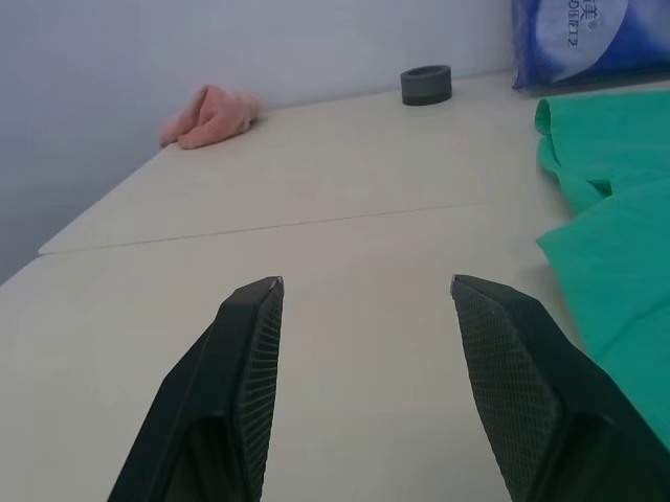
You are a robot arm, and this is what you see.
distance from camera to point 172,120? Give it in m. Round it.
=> 0.63 meters
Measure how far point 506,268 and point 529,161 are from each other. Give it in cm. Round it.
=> 15 centimeters
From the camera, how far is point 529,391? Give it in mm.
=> 64 millimeters
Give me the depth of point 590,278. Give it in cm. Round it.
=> 18 centimeters
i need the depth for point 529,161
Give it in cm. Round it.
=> 33 centimeters
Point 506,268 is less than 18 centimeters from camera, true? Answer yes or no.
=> no
